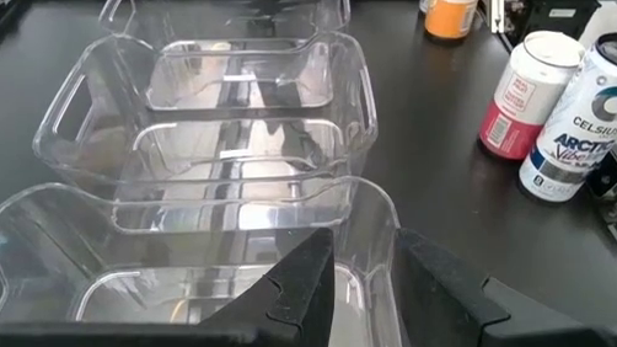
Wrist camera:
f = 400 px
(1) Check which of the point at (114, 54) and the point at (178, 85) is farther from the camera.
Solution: The point at (178, 85).
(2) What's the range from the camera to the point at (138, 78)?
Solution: 46.8 cm.
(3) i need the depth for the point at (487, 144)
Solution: 42.7 cm.
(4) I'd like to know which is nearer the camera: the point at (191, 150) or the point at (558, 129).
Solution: The point at (558, 129).
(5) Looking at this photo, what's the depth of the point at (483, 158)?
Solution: 43.1 cm.
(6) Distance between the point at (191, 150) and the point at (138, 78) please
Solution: 11.1 cm.
